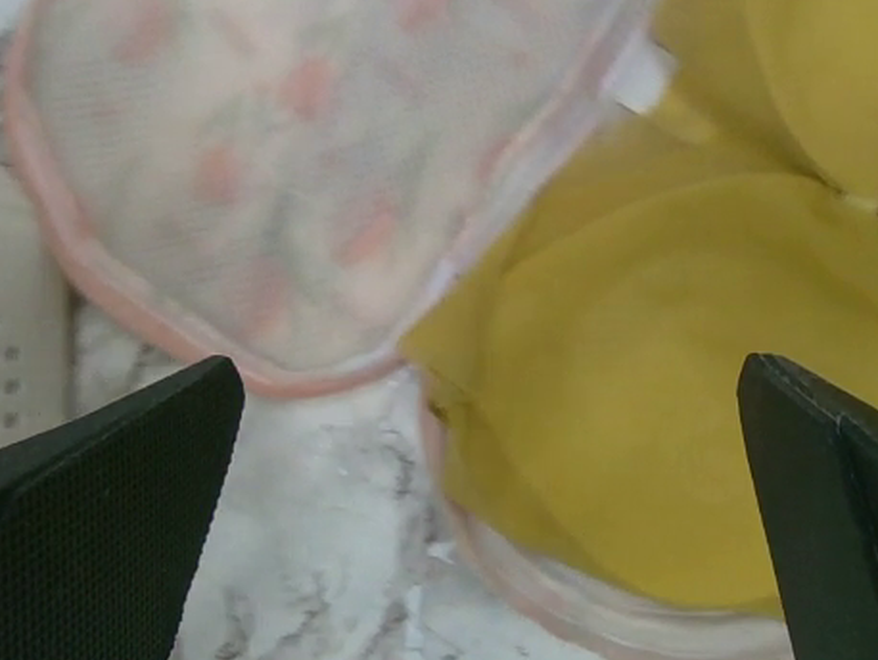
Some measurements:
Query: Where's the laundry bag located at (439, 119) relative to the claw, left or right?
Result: Left
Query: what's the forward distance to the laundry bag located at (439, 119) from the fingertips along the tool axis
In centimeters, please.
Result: 14.5 cm
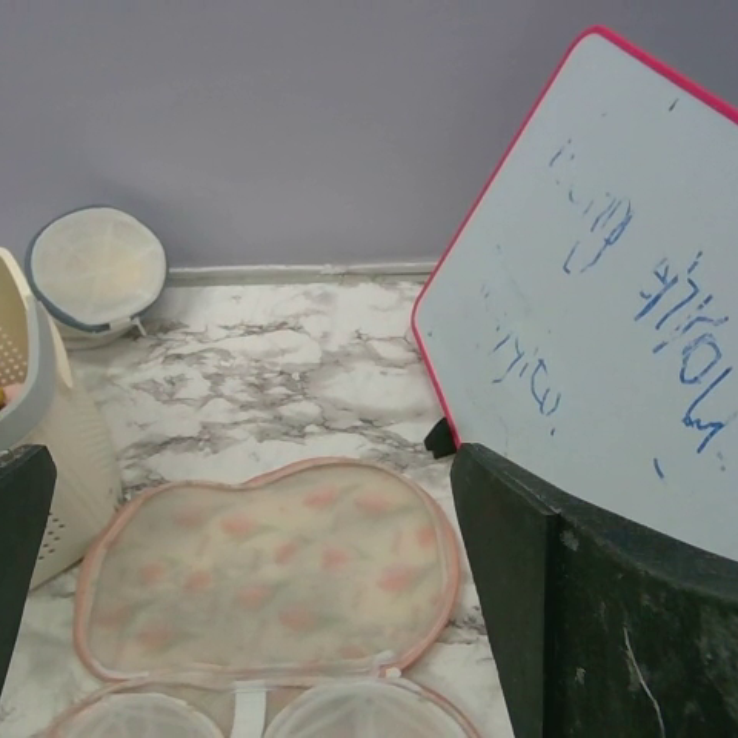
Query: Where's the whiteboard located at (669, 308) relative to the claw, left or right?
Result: Right
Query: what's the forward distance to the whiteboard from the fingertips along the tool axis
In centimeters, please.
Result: 18.7 cm
